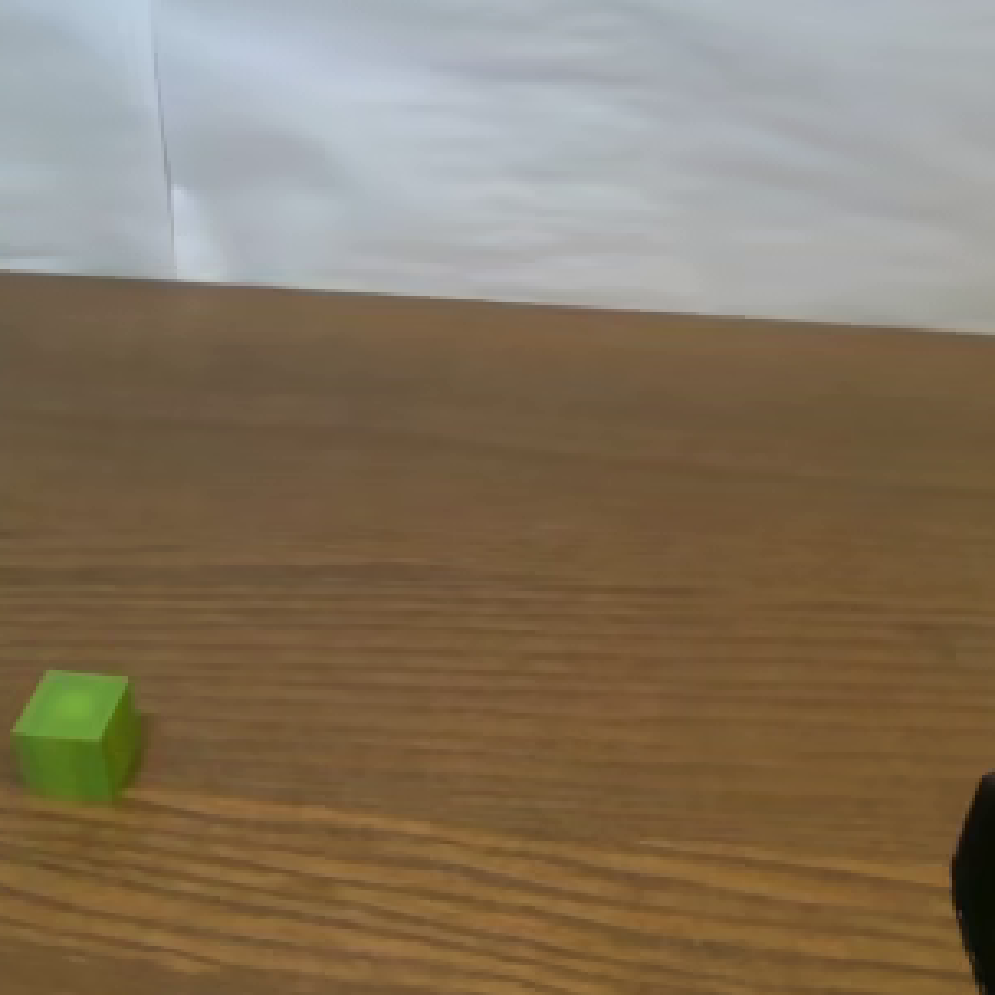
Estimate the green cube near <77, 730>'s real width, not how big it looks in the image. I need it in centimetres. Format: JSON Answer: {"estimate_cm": 3.4}
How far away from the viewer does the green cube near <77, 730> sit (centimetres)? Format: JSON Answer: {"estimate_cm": 30.8}
